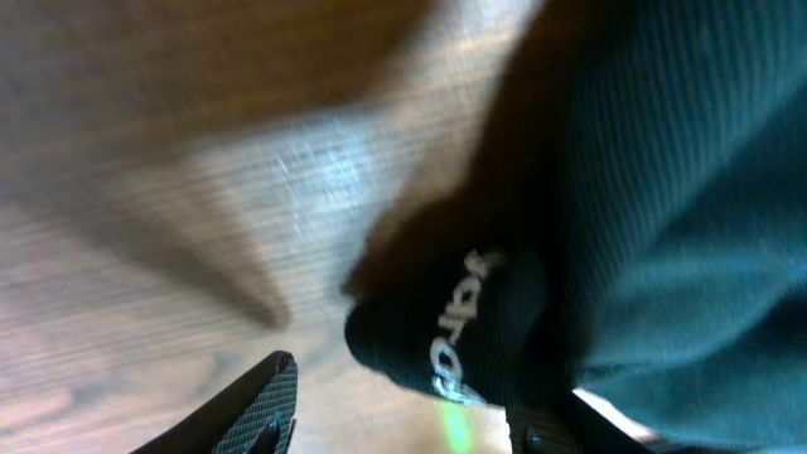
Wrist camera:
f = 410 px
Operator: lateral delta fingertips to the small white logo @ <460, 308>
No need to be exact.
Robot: right: 1 centimetre
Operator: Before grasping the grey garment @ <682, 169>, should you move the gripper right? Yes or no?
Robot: yes
